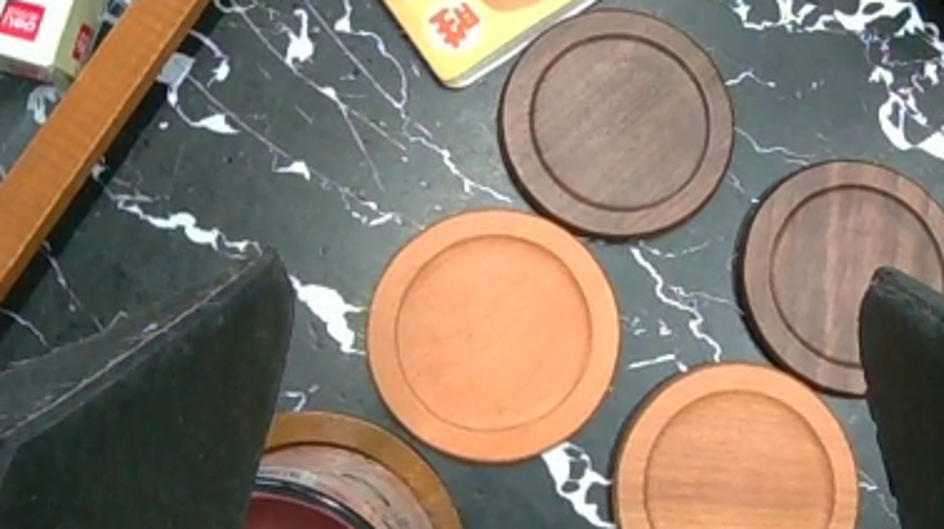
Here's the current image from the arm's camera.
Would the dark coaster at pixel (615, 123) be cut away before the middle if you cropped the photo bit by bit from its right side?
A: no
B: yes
B
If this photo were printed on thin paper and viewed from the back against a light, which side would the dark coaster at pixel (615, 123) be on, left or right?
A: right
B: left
B
